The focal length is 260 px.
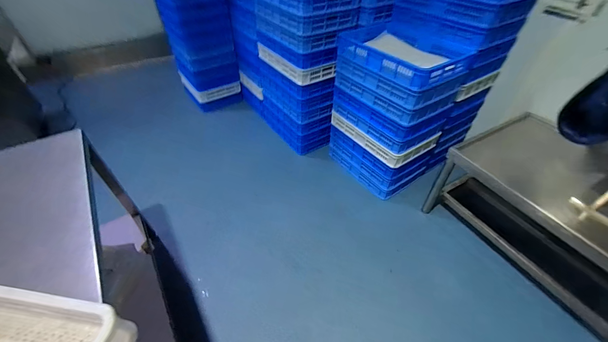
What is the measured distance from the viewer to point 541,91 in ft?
4.825

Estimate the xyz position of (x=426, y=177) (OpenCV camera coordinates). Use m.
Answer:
(0.811, 0.046, 1.734)

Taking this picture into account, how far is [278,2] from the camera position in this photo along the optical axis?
1435 millimetres

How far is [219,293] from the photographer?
1.265 m

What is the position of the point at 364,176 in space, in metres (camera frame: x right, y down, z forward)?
(0.389, 0.034, 1.687)

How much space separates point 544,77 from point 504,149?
0.424m

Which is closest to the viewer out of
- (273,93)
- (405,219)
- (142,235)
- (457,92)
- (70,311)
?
(70,311)

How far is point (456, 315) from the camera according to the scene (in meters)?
1.310

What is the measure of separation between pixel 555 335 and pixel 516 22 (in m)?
1.490

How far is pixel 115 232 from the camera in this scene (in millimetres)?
1050

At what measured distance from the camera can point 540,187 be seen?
141.2 cm

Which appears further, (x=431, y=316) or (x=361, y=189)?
(x=361, y=189)

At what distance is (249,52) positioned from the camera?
202.0cm

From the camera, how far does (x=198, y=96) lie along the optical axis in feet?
7.395

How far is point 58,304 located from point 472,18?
5.928ft

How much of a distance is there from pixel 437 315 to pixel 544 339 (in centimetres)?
44.1

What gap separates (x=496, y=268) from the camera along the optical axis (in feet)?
4.426

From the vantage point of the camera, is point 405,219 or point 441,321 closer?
point 441,321

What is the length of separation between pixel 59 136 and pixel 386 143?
1.416m

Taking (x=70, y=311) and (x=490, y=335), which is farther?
(x=490, y=335)

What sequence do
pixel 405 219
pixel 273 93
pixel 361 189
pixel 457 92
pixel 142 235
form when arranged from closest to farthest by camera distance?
1. pixel 142 235
2. pixel 457 92
3. pixel 405 219
4. pixel 361 189
5. pixel 273 93

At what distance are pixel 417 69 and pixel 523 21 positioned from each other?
738 mm

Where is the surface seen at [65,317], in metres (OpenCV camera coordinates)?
(-0.460, 0.282, 0.503)
